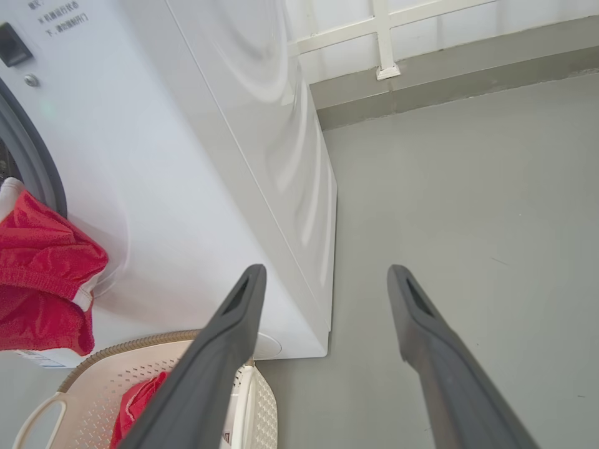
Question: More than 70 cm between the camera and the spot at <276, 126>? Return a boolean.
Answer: false

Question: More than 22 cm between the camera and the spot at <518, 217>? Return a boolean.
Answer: true

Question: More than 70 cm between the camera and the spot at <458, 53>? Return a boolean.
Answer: true

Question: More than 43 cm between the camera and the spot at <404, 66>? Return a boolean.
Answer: true

